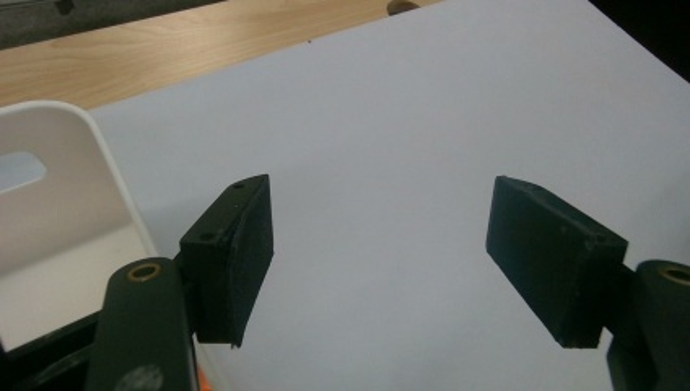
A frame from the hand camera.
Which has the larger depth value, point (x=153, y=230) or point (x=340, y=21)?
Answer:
point (x=340, y=21)
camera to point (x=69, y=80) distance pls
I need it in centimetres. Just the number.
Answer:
28.3
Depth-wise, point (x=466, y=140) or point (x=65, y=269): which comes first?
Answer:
point (x=65, y=269)
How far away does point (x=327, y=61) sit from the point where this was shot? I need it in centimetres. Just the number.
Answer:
32.1
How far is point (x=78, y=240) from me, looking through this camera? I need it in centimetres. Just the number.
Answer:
20.4
